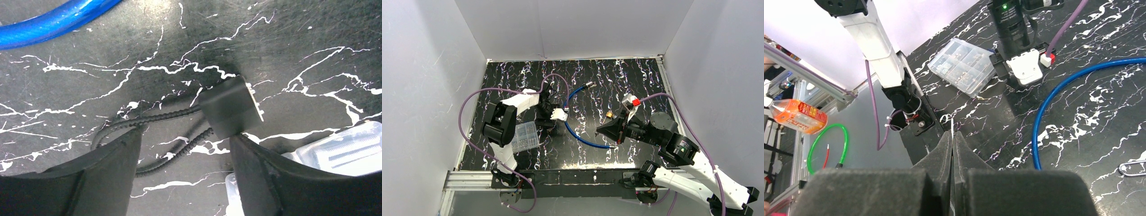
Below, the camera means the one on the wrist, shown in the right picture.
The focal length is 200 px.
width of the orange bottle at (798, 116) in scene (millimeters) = 105
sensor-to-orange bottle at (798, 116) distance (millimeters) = 691
